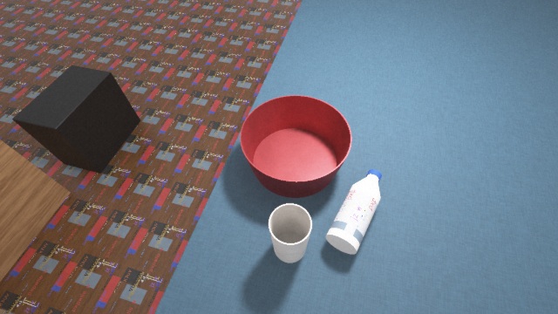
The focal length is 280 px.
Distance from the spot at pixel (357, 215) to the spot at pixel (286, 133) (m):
0.297 m
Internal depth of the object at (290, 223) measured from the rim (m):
0.120 m
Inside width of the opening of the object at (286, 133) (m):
0.236 m
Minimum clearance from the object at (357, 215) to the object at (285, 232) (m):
0.038 m
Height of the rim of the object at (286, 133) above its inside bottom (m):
0.100 m
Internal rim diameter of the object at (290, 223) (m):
0.069 m
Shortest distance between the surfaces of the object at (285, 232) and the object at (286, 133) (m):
0.058 m
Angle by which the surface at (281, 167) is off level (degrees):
0°
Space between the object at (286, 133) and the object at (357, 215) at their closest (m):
0.042 m
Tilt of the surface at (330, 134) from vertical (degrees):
10°
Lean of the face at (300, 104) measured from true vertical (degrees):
8°
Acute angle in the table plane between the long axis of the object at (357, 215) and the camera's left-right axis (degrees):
59°
